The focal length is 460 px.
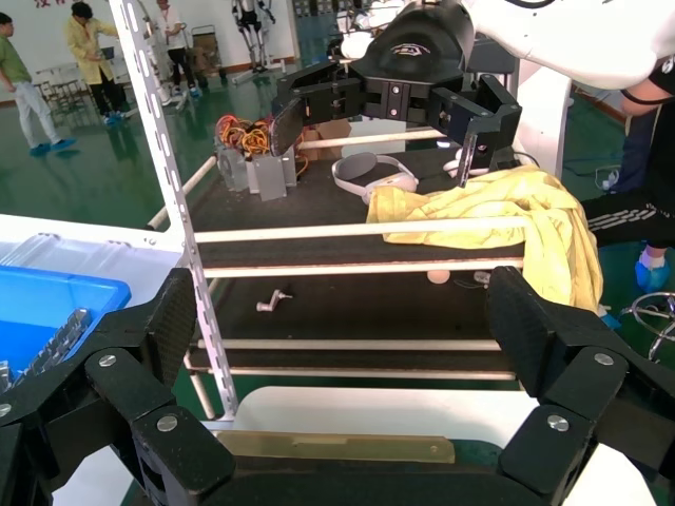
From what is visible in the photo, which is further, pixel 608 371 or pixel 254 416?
pixel 254 416

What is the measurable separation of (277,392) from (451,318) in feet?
3.411

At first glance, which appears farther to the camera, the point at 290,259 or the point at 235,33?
the point at 235,33

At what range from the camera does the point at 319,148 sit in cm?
179.8

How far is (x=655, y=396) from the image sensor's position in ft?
0.331

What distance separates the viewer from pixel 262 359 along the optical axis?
148.6 centimetres

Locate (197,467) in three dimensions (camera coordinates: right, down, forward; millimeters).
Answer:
(-23, 36, 75)

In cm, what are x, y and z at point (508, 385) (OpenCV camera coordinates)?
(55.0, 42.7, 150.1)

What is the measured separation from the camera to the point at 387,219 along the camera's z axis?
1373 mm

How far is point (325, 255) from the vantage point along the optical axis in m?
1.233

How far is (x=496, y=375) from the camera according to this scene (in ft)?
4.848

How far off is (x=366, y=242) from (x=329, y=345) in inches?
17.30

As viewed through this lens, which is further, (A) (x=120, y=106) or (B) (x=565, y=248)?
(A) (x=120, y=106)

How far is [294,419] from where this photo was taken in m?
0.746

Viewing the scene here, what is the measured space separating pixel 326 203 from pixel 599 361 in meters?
1.396

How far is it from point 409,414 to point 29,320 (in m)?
0.575

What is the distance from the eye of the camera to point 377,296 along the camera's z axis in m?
1.775

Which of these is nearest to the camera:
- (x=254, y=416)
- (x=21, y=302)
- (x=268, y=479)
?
(x=268, y=479)

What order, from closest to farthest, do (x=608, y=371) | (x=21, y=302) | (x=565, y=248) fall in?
(x=608, y=371)
(x=21, y=302)
(x=565, y=248)

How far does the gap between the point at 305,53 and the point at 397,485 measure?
650.2cm

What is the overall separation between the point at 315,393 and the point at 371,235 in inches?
23.58

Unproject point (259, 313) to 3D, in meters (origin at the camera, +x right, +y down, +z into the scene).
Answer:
(-0.283, 0.219, 1.647)

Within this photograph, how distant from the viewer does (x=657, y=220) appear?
53.92 inches
